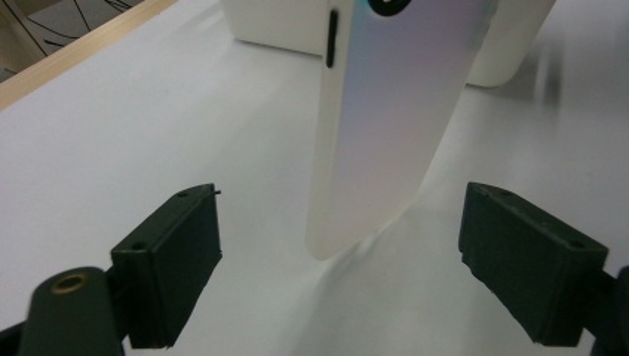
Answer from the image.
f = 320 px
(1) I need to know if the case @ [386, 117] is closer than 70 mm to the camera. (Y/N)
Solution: N
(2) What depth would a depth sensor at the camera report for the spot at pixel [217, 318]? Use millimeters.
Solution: Around 164 mm
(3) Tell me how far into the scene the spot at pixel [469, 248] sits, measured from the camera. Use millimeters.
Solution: Around 99 mm
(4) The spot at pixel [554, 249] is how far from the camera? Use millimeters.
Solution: Around 67 mm
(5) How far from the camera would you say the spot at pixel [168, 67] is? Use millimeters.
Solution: Around 314 mm
